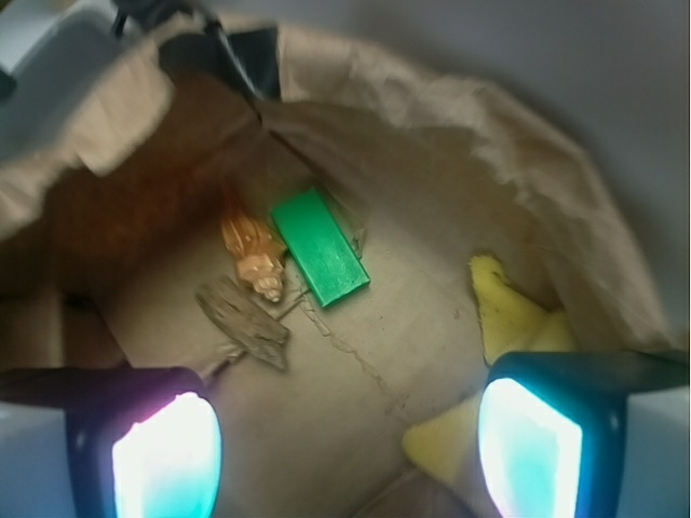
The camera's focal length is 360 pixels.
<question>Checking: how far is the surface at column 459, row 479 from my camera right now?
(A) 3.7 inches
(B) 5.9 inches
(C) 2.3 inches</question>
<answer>B</answer>
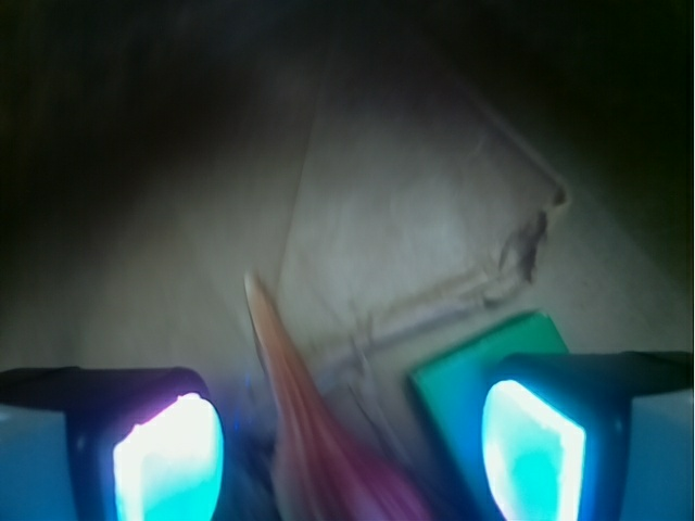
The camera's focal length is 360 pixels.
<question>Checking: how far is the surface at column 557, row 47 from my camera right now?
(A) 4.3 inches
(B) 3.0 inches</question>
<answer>B</answer>
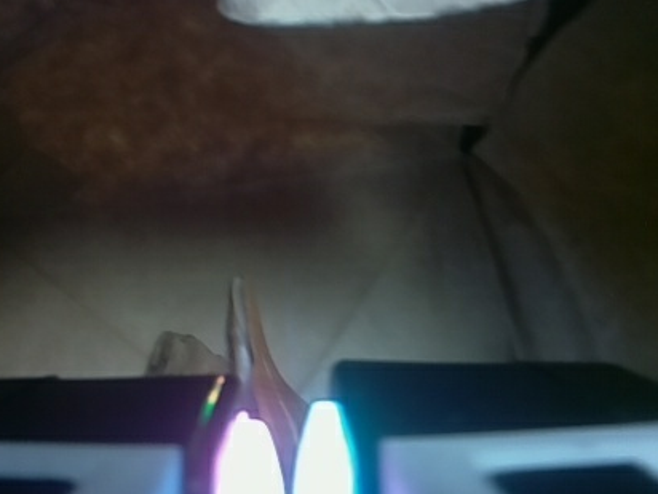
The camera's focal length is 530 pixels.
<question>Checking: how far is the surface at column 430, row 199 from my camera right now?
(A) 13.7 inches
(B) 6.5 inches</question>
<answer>B</answer>
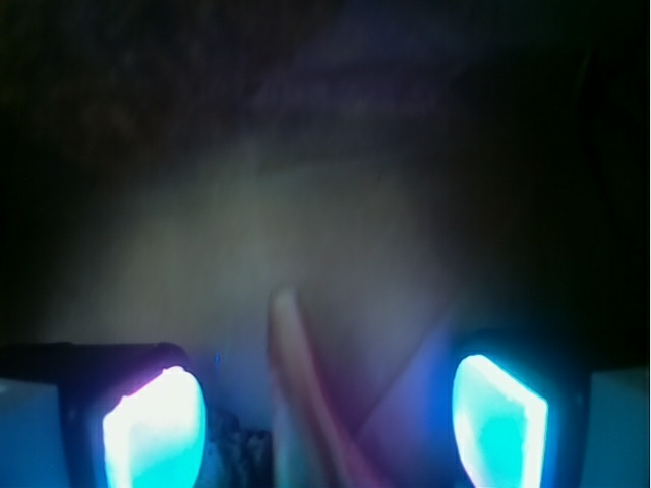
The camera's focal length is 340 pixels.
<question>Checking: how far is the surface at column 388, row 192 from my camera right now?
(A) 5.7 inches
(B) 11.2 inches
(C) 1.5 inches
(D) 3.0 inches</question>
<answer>D</answer>
